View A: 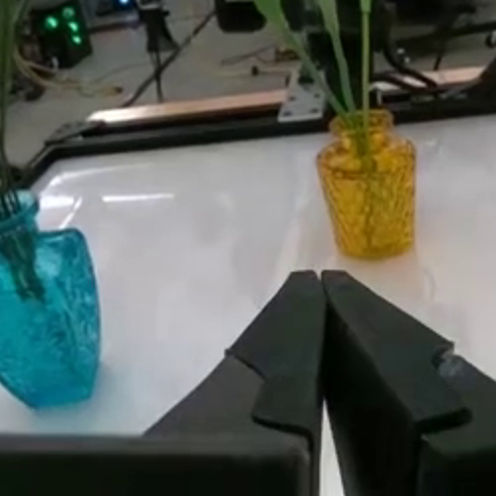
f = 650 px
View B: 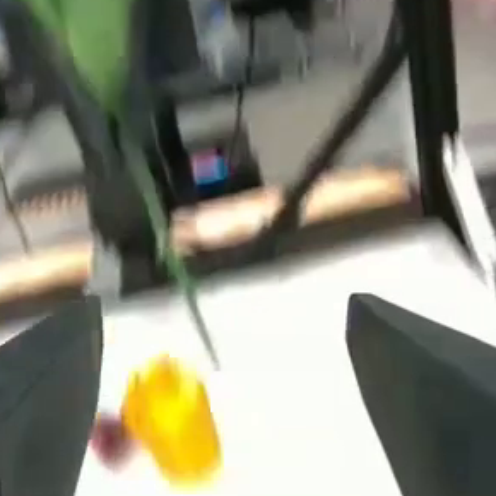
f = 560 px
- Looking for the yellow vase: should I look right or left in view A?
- right
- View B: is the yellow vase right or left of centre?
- left
